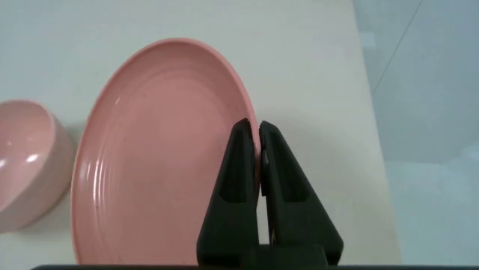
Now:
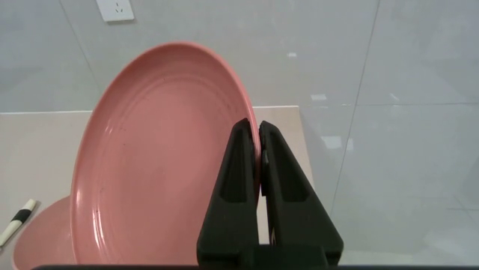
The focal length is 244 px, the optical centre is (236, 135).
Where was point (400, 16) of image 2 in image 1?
out of view
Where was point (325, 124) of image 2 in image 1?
[377, 0]
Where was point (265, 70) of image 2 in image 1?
out of view
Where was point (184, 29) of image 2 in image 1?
out of view
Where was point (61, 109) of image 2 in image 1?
out of view
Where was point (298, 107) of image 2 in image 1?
out of view
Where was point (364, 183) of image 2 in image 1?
[409, 87]
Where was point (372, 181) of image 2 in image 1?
[421, 84]
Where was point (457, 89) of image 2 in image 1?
out of view
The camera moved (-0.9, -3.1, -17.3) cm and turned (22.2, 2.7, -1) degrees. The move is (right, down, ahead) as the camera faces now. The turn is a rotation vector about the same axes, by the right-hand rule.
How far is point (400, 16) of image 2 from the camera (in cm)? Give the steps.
Match in image 1: out of view, so can't triangulate
Depth by eye ≈ 53.3 cm
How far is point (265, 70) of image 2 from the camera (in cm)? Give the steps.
Match in image 1: out of view, so can't triangulate
Depth by eye ≈ 65.4 cm
